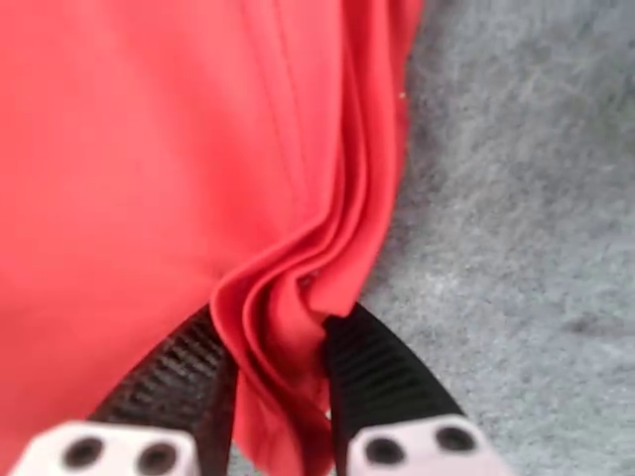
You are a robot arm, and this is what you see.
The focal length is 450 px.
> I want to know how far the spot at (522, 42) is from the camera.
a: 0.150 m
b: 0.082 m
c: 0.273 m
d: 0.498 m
b
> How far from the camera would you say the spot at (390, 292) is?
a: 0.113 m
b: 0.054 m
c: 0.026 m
a
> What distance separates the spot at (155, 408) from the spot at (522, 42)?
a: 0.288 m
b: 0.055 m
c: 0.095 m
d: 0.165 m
c
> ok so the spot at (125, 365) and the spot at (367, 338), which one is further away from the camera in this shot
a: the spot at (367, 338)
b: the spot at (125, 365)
b
